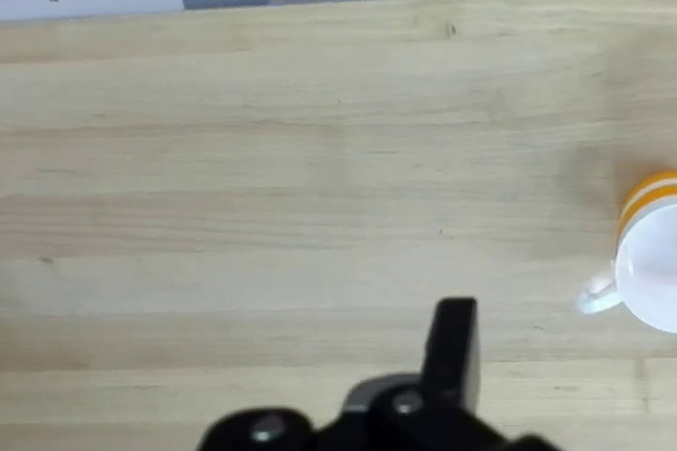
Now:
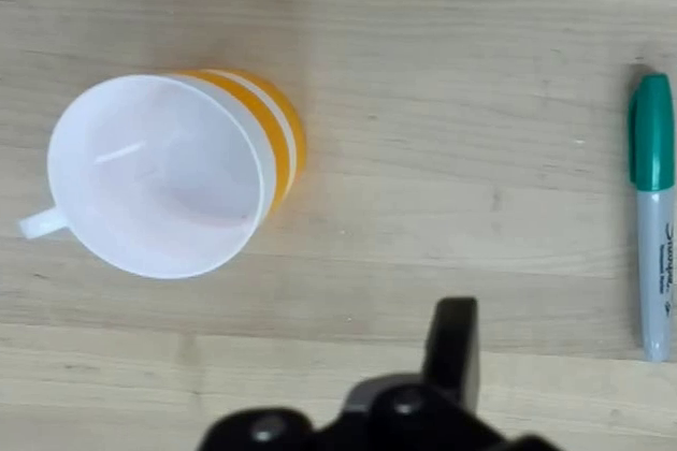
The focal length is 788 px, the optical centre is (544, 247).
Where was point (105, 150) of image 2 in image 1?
[631, 249]
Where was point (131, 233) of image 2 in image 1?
[656, 304]
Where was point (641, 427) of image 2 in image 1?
out of view
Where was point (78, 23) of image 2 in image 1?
[567, 153]
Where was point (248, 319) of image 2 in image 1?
out of view
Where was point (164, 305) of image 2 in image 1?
[623, 340]
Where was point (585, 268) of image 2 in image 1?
out of view
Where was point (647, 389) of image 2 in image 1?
out of view
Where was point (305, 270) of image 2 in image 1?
out of view
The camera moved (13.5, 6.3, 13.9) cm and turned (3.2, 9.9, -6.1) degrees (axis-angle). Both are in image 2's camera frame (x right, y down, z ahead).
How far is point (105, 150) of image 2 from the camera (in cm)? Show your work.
Same point in image 1: (631, 249)
Lens distortion: small
Corrected for the turn = (631, 249) rotated by (-3.2, -9.9, 6.1) degrees = (492, 295)
Parallax in x = 492 - 105 = 387 px
Pixels from centre = 492 - 544 = -52 px
Depth = (focal length * move right - pixels from centre * move ahead) / parallax = (788 * 13.5 - (-52) * 13.9) / 387 = (10638 - (-722.8)) / 387 = 11360.8 / 387 = 29.4 cm
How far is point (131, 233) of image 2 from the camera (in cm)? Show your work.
Same point in image 1: (656, 304)
Lens distortion: small
Corrected for the turn = (656, 304) rotated by (-3.2, -9.9, 6.1) degrees = (511, 352)
Parallax in x = 511 - 131 = 380 px
Pixels from centre = 511 - 544 = -33 px
Depth = (focal length * move right - pixels from centre * move ahead) / parallax = (788 * 13.5 - (-33) * 13.9) / 380 = (10638 - (-458.7)) / 380 = 11096.7 / 380 = 29.2 cm
